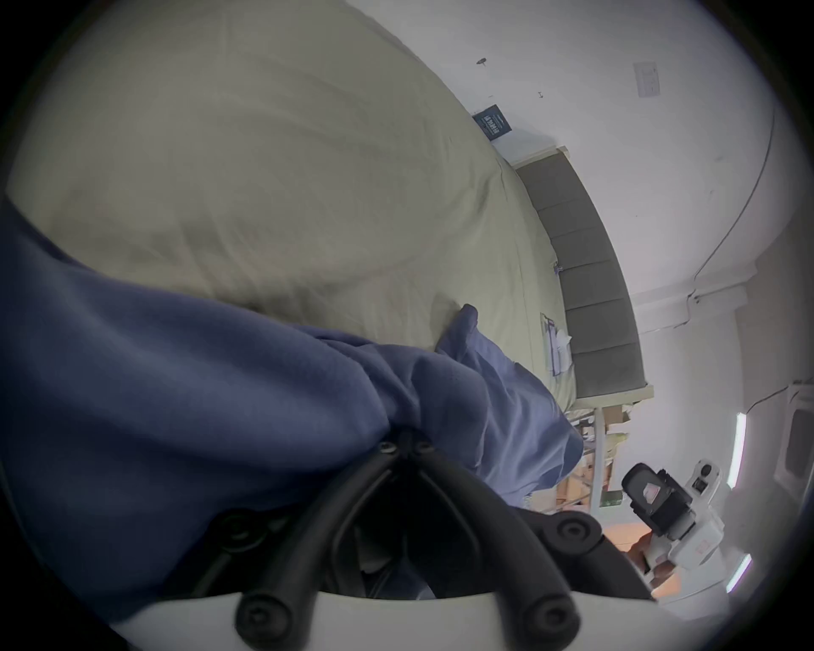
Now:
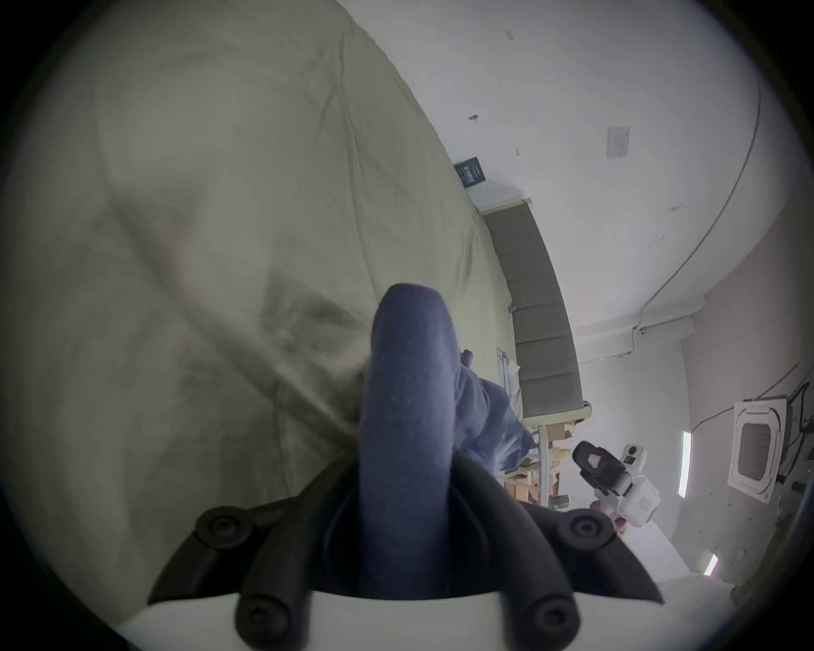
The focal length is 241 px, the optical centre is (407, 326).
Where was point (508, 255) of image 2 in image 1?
[549, 208]
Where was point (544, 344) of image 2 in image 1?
[597, 310]
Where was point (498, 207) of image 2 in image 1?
[531, 159]
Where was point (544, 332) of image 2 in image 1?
[597, 296]
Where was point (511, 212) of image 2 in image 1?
[547, 163]
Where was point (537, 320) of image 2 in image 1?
[588, 281]
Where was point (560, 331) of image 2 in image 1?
[615, 294]
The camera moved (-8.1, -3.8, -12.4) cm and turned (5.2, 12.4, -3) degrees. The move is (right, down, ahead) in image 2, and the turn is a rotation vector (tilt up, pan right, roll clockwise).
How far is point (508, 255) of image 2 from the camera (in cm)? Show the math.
Match in image 1: (549, 208)
Lens distortion: too large to triangulate
Depth ≈ 117.3 cm
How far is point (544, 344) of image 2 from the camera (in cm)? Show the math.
Match in image 1: (597, 310)
Lens distortion: too large to triangulate
Depth ≈ 96.5 cm
